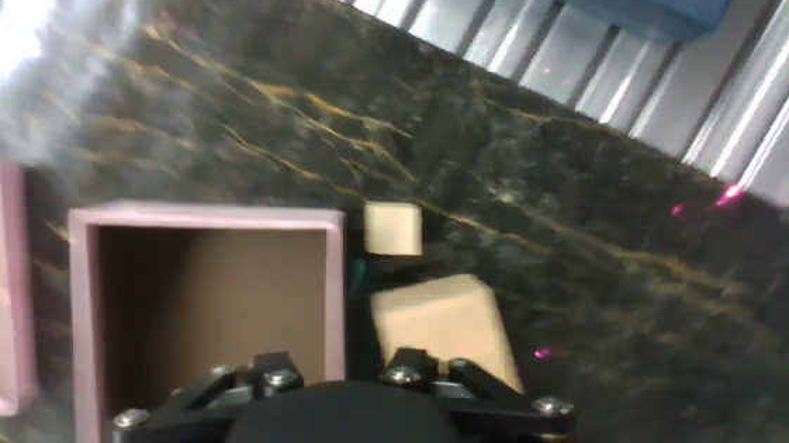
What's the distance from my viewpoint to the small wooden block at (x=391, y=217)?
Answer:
39.6 cm
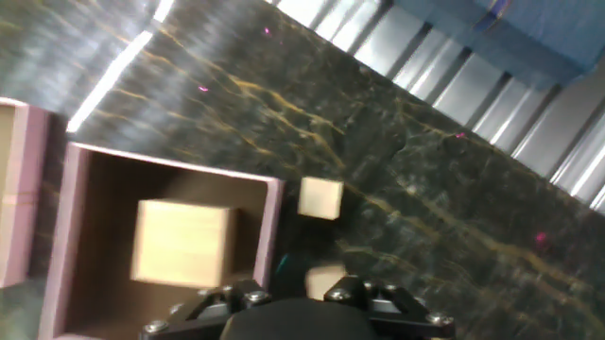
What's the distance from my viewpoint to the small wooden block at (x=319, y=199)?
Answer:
34.0 cm
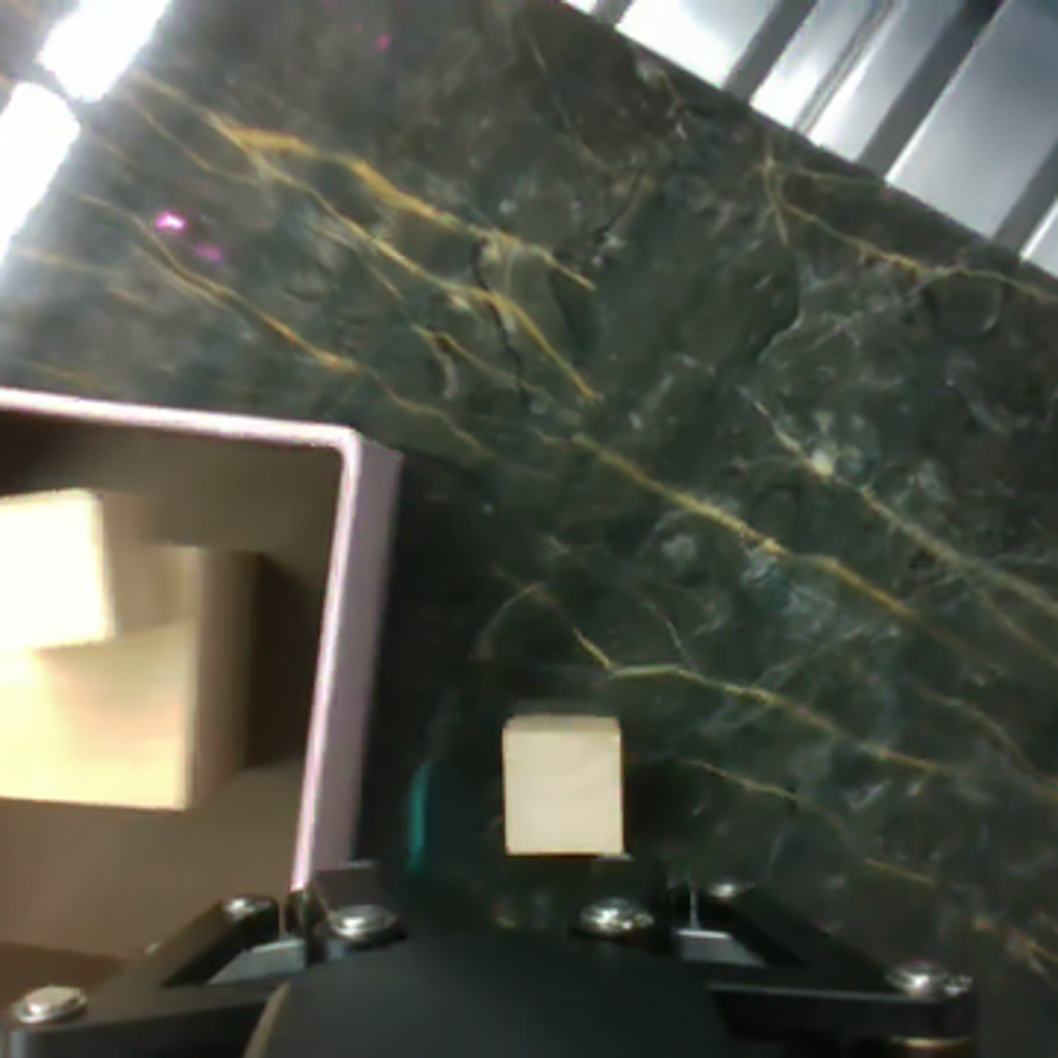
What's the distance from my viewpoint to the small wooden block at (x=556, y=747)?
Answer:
31.4 cm
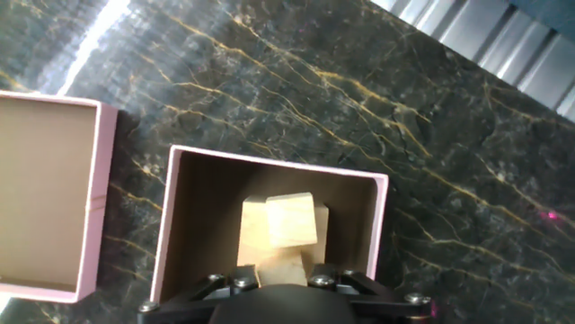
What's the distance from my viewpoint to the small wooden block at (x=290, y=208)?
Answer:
25.3 cm
